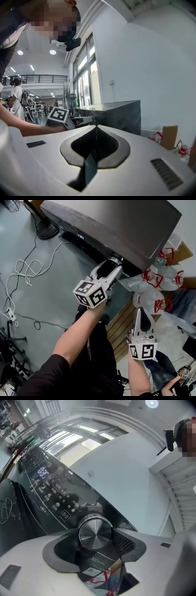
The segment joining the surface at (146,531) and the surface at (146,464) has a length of 149.1 cm.
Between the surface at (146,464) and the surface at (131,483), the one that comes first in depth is the surface at (131,483).
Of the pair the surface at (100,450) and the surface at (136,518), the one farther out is the surface at (100,450).
